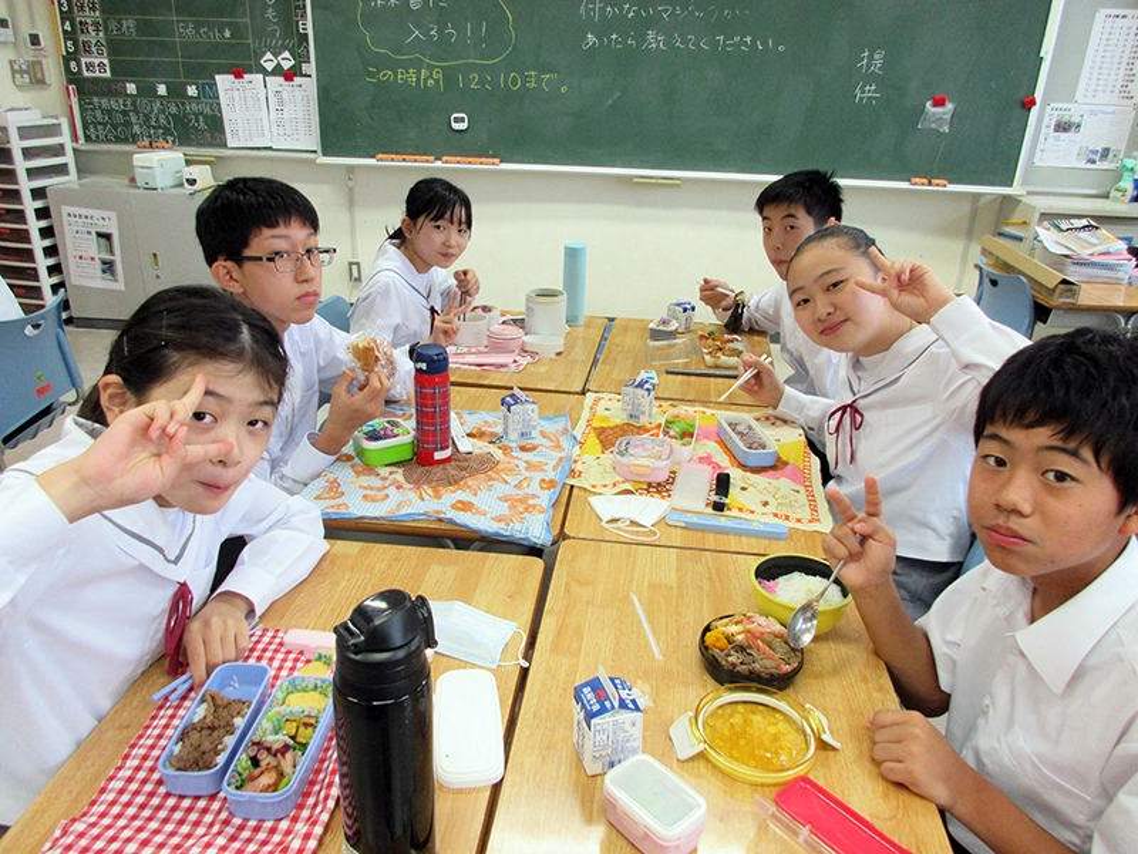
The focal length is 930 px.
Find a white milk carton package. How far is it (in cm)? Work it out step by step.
Location: (606, 722)
Endpoints: (602, 773), (603, 672)
Size in the image = sqrt((603 - 602)**2 + (773 - 672)**2) = 101 px
Physical size ~ 9.5 cm
Distance from the camera = focal length * physical size / size in the image = 930 * 9.5 / 101 = 87.5 cm
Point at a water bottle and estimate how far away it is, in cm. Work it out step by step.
Location: (433, 404)
Endpoints: (431, 345), (433, 464)
Size in the image = sqrt((433 - 431)**2 + (464 - 345)**2) = 119 px
Physical size ~ 18.5 cm
Distance from the camera = focal length * physical size / size in the image = 930 * 18.5 / 119 = 144.6 cm
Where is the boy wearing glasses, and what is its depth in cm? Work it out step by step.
Location: (288, 295)
Endpoints: (245, 178), (333, 457)
Size in the image = sqrt((333 - 245)**2 + (457 - 178)**2) = 293 px
Physical size ~ 50.0 cm
Distance from the camera = focal length * physical size / size in the image = 930 * 50.0 / 293 = 158.7 cm
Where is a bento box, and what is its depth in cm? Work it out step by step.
Location: (280, 750)
Endpoints: (245, 817), (319, 676)
Size in the image = sqrt((319 - 245)**2 + (817 - 676)**2) = 159 px
Physical size ~ 14.7 cm
Distance from the camera = focal length * physical size / size in the image = 930 * 14.7 / 159 = 86.0 cm
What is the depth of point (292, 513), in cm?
120.5
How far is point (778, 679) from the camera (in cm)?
97.7
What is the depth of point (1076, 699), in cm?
91.3
